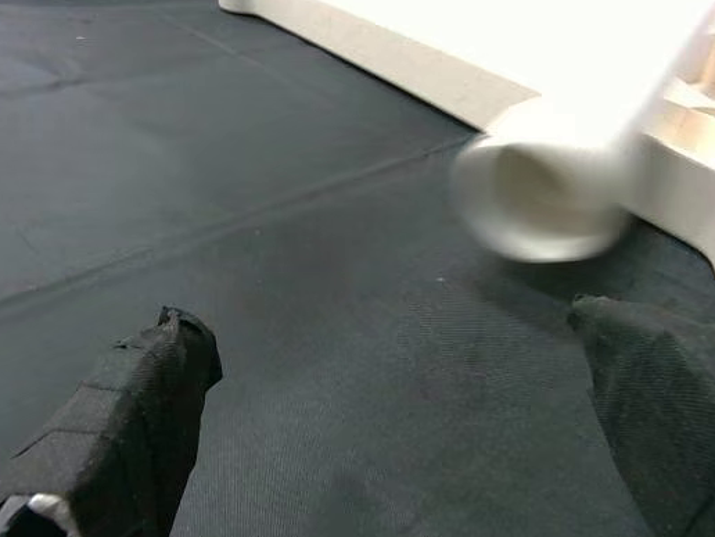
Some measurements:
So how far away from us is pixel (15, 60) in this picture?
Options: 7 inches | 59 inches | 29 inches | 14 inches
14 inches
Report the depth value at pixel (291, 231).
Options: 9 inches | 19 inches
9 inches
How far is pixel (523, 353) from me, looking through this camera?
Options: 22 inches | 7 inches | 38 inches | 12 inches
7 inches
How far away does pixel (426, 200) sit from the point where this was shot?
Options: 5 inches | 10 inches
10 inches
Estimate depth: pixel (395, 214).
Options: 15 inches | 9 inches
9 inches
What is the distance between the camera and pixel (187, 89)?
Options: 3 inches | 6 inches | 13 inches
13 inches
